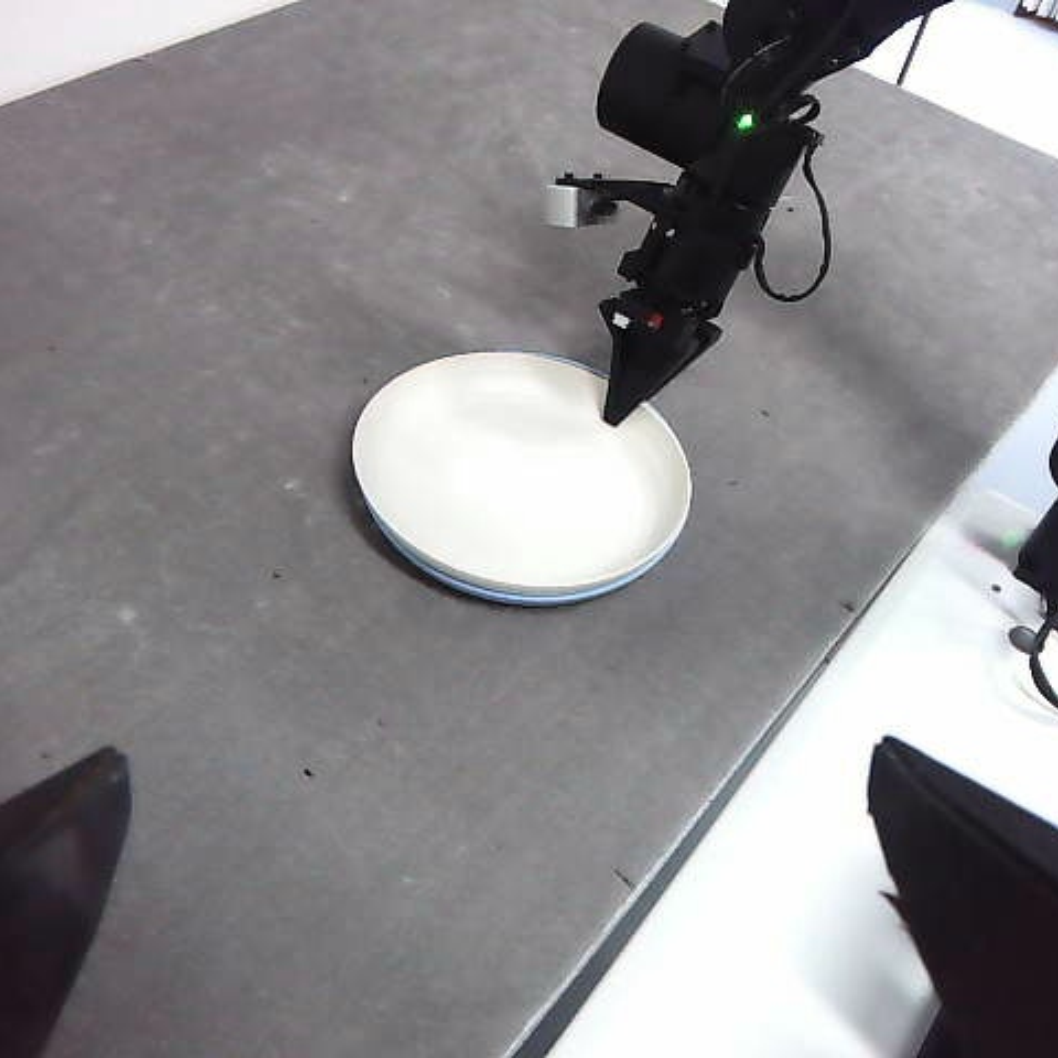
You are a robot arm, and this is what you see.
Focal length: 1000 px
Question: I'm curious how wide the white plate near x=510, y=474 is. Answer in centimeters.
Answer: 20.2 centimeters

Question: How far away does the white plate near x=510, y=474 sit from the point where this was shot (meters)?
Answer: 0.613 meters

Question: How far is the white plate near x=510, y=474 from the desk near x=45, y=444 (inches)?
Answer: 11.0 inches

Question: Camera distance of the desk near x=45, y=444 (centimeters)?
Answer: 60.4 centimeters

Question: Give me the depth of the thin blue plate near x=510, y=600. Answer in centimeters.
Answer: 55.7 centimeters

